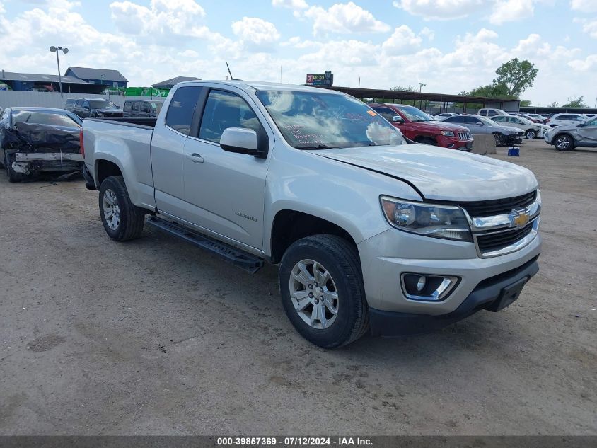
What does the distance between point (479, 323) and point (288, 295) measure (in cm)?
170

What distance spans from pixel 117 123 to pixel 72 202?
11.2ft

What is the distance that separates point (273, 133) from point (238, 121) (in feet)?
1.77

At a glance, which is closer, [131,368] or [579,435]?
[579,435]

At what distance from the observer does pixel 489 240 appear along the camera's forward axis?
3116mm

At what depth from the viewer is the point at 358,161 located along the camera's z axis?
136 inches

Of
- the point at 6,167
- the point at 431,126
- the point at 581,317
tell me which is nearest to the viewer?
the point at 581,317

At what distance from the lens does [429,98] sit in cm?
4345

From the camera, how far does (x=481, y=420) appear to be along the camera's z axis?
282cm

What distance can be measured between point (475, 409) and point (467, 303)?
64cm

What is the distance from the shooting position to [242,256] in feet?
13.6

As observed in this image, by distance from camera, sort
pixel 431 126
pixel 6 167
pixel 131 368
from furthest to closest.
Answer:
pixel 431 126, pixel 6 167, pixel 131 368

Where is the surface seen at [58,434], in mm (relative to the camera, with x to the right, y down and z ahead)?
(-1328, 1162, 2640)

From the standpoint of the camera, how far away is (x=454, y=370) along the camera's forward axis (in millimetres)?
3356

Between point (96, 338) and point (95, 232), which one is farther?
point (95, 232)

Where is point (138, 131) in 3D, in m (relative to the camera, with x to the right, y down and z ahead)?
(-1.79, -1.04, 5.34)

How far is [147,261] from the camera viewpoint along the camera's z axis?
5.43m

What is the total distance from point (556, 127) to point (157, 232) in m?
21.6

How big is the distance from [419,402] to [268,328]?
1.40 m

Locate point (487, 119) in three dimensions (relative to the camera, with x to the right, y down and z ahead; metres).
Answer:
(9.04, -5.00, 22.82)

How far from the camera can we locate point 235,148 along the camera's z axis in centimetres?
374

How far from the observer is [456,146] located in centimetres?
1407

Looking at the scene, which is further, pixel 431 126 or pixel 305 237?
pixel 431 126
